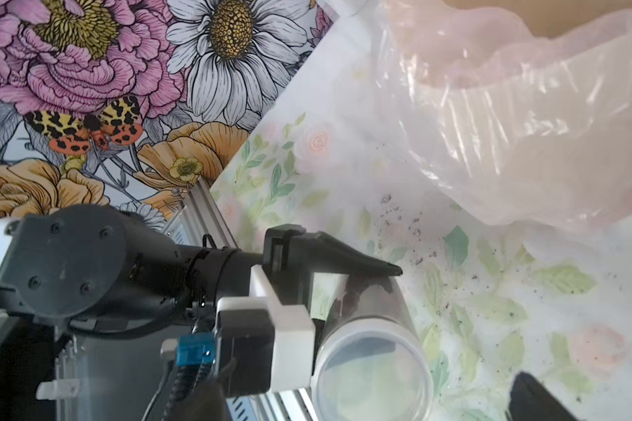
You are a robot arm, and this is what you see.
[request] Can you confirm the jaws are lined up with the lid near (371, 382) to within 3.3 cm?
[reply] no
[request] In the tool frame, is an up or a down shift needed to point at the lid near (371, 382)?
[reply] down
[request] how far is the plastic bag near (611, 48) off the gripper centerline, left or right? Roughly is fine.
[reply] 10 cm to the right
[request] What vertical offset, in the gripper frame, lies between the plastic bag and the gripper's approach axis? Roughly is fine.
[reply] 8 cm up
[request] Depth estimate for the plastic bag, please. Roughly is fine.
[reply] 13 cm
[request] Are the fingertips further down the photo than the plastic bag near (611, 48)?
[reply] yes
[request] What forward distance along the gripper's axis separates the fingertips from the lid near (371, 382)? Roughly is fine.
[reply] 4 cm
